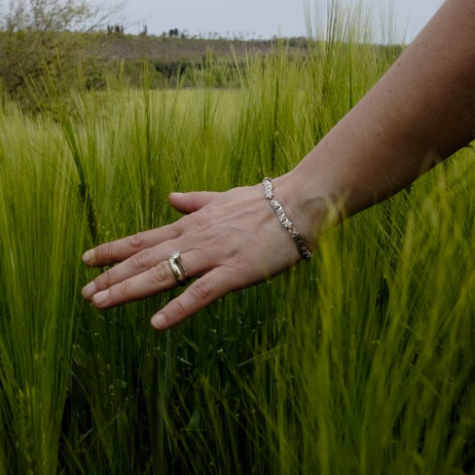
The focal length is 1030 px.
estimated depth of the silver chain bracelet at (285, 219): 75.0cm
